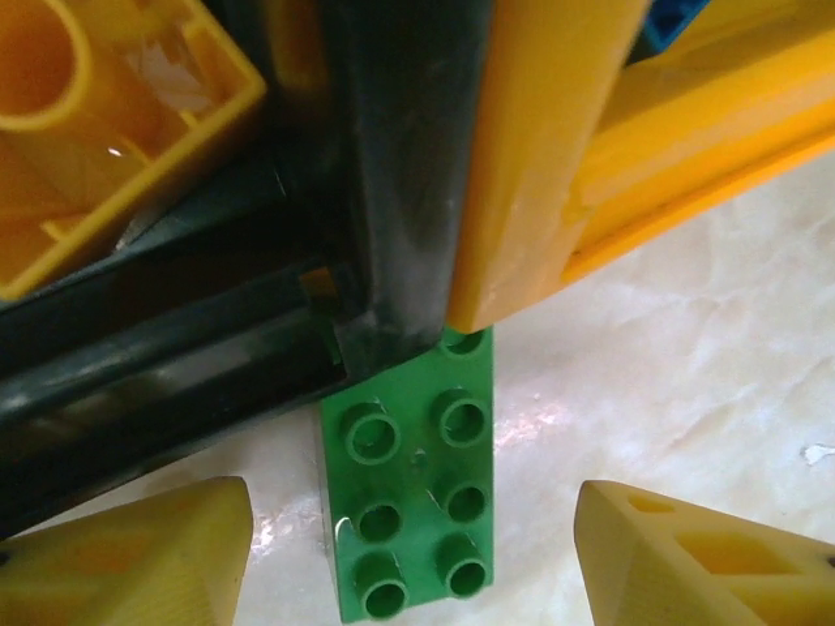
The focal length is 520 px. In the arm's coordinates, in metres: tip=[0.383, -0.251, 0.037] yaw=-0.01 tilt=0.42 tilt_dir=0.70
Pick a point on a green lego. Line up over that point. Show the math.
Green lego: pixel (411, 489)
Spot straight below the gripper: (413, 504)
Gap right in the image: about -0.001 m
Gap up in the image: about 0.004 m
Image right, in the arm's axes = (cos(yaw), sin(yaw)) = (cos(-0.01), sin(-0.01)) = (1.000, -0.010)
Image up, in the arm's axes = (-sin(yaw), cos(yaw)) = (0.010, 1.000)
Move = gap right * image right + gap up * image up = -0.001 * (1.000, -0.010) + 0.004 * (0.010, 1.000) = (-0.001, 0.004) m
Goal = tip + move = (0.383, -0.251) + (-0.001, 0.004) = (0.382, -0.247) m
Length of the move = sqrt((-0.001)^2 + 0.004^2) = 0.004 m
Lined up before moving (within 0.02 m)? 0.004 < 0.02, so yes
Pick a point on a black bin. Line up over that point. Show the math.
Black bin: pixel (392, 170)
Spot straight below the gripper: (413, 504)
Gap right in the image: about -0.018 m
Gap up in the image: about 0.055 m
Image right, in the arm's axes = (cos(yaw), sin(yaw)) = (cos(-0.01), sin(-0.01)) = (1.000, -0.010)
Image up, in the arm's axes = (-sin(yaw), cos(yaw)) = (0.010, 1.000)
Move = gap right * image right + gap up * image up = -0.018 * (1.000, -0.010) + 0.055 * (0.010, 1.000) = (-0.017, 0.055) m
Goal = tip + move = (0.383, -0.251) + (-0.017, 0.055) = (0.366, -0.196) m
Length of the move = sqrt((-0.017)^2 + 0.055^2) = 0.058 m
Lined up before moving (within 0.02 m)? 0.058 >= 0.02, so no
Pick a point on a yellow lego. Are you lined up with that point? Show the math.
Yellow lego: pixel (103, 119)
Spot straight below the gripper: (413, 504)
Gap right in the image: about -0.039 m
Gap up in the image: about 0.061 m
Image right, in the arm's axes = (cos(yaw), sin(yaw)) = (cos(-0.01), sin(-0.01)) = (1.000, -0.010)
Image up, in the arm's axes = (-sin(yaw), cos(yaw)) = (0.010, 1.000)
Move = gap right * image right + gap up * image up = -0.039 * (1.000, -0.010) + 0.061 * (0.010, 1.000) = (-0.038, 0.061) m
Goal = tip + move = (0.383, -0.251) + (-0.038, 0.061) = (0.345, -0.190) m
Length of the move = sqrt((-0.038)^2 + 0.061^2) = 0.072 m
Lined up (within 0.02 m)? 0.072 >= 0.02, so no
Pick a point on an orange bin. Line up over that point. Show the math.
Orange bin: pixel (548, 132)
Spot straight below the gripper: (413, 504)
Gap right in the image: about -0.005 m, after correcting for the viewing angle (in raw pixels, the point is right of the landing spot)
Gap up in the image: about 0.058 m
Image right, in the arm's axes = (cos(yaw), sin(yaw)) = (cos(-0.01), sin(-0.01)) = (1.000, -0.010)
Image up, in the arm's axes = (-sin(yaw), cos(yaw)) = (0.010, 1.000)
Move = gap right * image right + gap up * image up = -0.005 * (1.000, -0.010) + 0.058 * (0.010, 1.000) = (-0.004, 0.058) m
Goal = tip + move = (0.383, -0.251) + (-0.004, 0.058) = (0.379, -0.193) m
Length of the move = sqrt((-0.004)^2 + 0.058^2) = 0.058 m
Lined up before moving (within 0.02 m)? 0.058 >= 0.02, so no
